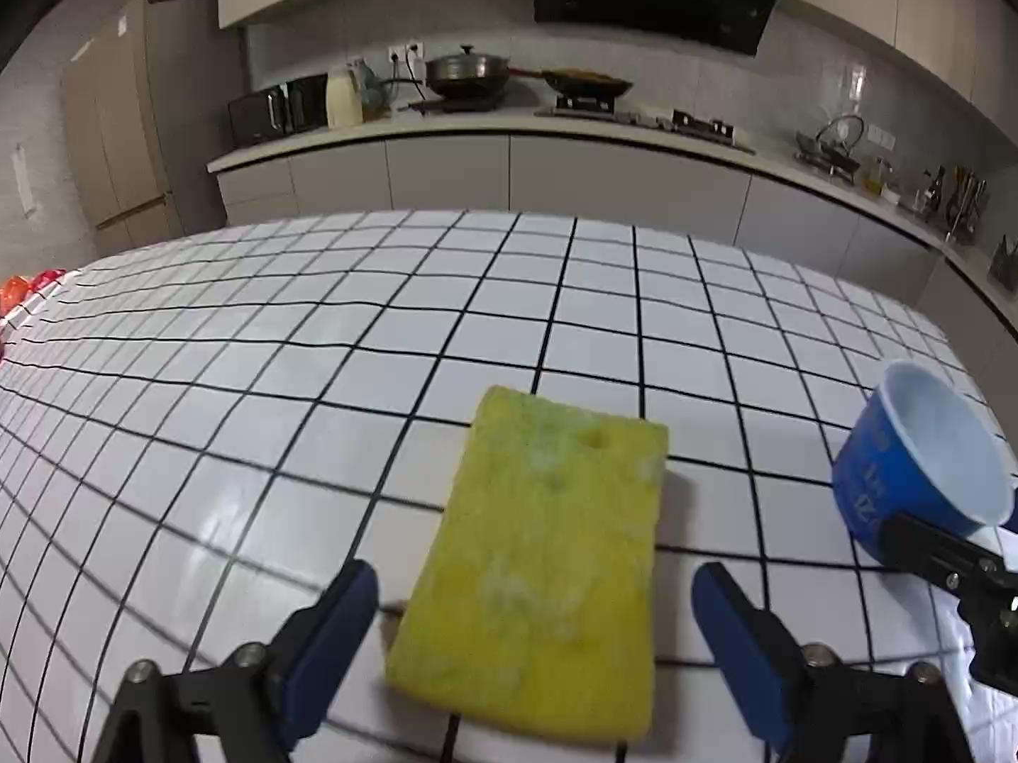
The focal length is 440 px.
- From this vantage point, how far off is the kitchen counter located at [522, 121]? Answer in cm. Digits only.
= 104.6
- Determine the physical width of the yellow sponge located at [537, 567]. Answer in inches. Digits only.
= 2.4
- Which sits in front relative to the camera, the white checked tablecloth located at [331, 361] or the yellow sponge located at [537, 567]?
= yellow sponge
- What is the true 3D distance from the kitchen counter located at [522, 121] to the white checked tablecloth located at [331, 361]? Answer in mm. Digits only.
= 1270
